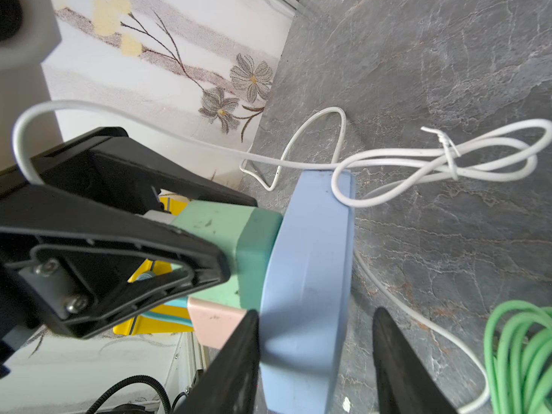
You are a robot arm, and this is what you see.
Tell me whether the hand should shift up or down, as the wrist camera sees it, to point at the green adapter at (226, 224).
Up.
Compared with the jaws, is the green adapter at (226, 224) on the left or the right?
Left.
how far do I still have to push forward to be even with the green adapter at (226, 224)
Give it in centimeters. No need to be exact.
2 centimeters.
Relative to where the hand is now, is the pink adapter at (215, 322) left or right?
Left.
Can you tell how far the pink adapter at (215, 322) is from the camera, in centimeters? No need to be exact.
11 centimeters.
